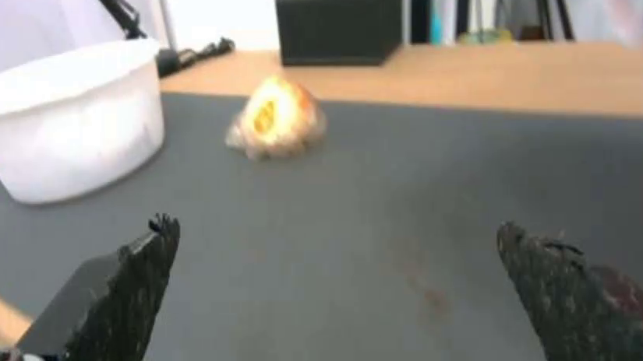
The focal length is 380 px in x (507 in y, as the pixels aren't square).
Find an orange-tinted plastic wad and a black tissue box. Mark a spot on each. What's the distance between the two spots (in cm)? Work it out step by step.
Orange-tinted plastic wad: pixel (277, 118), depth ~ 41.1 cm
Black tissue box: pixel (340, 9), depth ~ 63.4 cm
Offset in the image plane ~ 20.8 cm
Depth offset = 63.4 - 41.1 = 22.3 cm
Distance = sqrt(offset in the image plane**2 + depth offset**2) = sqrt(20.8**2 + 22.3**2) = 30.5 cm
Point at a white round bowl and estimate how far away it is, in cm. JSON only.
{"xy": [66, 118], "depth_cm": 38.4}
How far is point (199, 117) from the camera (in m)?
0.58
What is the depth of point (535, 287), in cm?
10.2
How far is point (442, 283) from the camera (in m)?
0.26
